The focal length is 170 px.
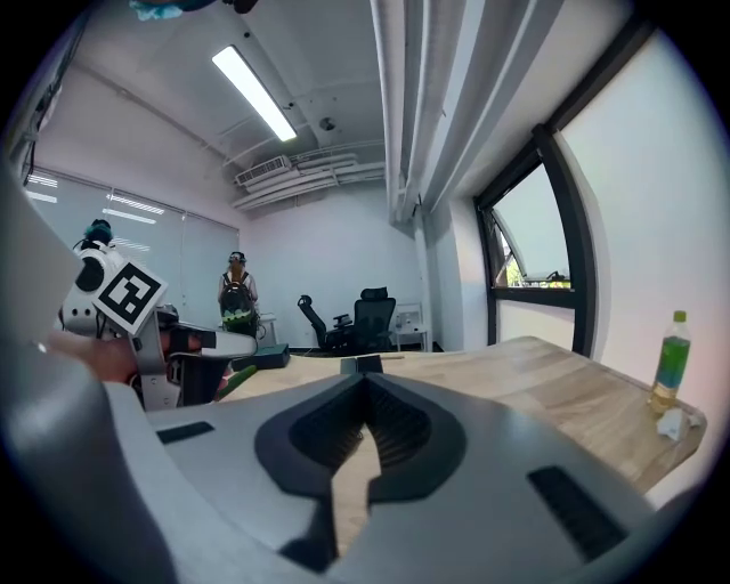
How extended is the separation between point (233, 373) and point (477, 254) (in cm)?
179.9

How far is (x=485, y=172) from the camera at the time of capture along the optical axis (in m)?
0.91

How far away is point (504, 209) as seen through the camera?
110.2cm

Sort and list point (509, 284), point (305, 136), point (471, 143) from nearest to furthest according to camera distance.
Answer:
1. point (471, 143)
2. point (509, 284)
3. point (305, 136)

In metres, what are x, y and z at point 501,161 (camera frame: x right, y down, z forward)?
(0.868, -0.819, 0.764)

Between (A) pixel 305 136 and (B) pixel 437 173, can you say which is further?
(A) pixel 305 136

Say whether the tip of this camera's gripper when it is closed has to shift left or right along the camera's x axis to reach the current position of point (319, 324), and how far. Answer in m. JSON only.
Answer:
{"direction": "left", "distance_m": 0.568}

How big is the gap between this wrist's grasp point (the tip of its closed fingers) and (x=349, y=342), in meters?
1.86

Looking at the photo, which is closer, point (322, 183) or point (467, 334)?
point (467, 334)

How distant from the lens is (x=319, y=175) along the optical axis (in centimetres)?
211.2

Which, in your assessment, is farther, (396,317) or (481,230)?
(396,317)

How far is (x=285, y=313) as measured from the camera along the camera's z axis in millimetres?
2681

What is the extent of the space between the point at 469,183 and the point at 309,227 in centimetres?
230.2

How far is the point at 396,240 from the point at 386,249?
0.666ft

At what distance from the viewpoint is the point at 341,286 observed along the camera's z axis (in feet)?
8.37

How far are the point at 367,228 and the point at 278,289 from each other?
1.74m

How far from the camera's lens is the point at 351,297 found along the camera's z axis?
8.303ft

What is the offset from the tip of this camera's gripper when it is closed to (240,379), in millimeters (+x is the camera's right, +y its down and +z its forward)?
(-437, 265, 390)

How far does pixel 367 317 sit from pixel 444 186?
1541 mm

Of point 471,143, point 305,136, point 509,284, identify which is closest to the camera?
point 471,143

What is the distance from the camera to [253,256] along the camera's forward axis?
2.76 metres

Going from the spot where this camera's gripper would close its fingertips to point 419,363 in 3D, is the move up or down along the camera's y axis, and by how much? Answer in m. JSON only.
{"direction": "down", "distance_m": 0.212}

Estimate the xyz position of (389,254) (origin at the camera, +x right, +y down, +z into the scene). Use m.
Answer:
(0.363, -0.513, 2.449)

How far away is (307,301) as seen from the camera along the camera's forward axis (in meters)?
2.16

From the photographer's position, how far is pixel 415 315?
226.0cm

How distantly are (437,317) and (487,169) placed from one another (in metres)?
1.74

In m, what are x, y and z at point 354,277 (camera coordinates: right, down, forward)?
(-0.152, -0.186, 2.525)
